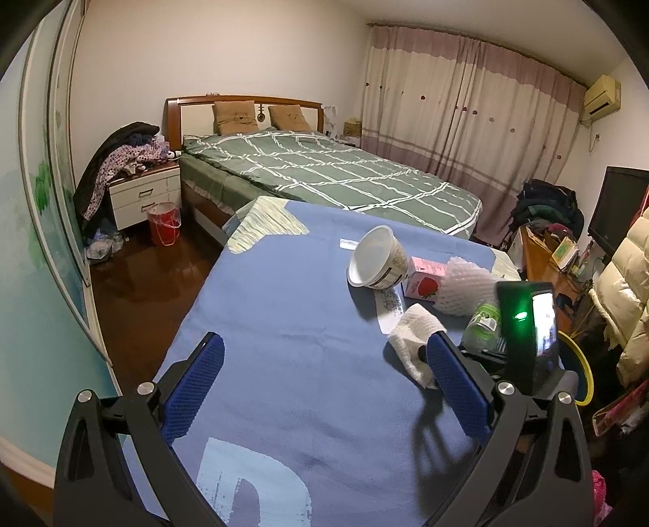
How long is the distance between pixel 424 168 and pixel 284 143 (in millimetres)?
1824

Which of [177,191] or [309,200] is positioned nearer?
[309,200]

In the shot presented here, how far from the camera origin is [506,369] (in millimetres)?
135

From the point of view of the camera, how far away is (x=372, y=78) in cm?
271.5

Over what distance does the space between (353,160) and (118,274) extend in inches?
79.99

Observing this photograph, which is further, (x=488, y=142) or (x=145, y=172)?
(x=488, y=142)

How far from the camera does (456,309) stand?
33.2 cm

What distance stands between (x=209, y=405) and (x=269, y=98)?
108.64 inches

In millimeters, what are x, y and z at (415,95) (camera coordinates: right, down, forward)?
(1191, -2197, 2473)

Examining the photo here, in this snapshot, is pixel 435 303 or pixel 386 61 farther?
pixel 386 61

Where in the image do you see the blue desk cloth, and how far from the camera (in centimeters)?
(284, 292), 32.8 centimeters

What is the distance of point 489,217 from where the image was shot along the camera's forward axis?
242.4 cm

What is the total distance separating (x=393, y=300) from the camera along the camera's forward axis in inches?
13.78

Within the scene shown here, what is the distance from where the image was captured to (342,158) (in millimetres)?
2011

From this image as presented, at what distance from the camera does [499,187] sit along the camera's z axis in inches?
88.58

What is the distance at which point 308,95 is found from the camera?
2486mm

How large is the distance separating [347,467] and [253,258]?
1.017 ft

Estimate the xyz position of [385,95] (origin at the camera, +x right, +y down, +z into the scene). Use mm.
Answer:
(866, -2332, 2714)
